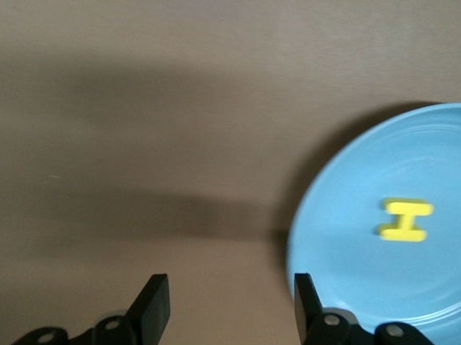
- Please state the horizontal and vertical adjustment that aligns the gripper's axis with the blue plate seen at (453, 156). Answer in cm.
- 14.5cm to the right / 5.9cm up
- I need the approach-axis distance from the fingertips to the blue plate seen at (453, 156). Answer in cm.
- 6.1cm
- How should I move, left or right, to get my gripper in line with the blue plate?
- Right
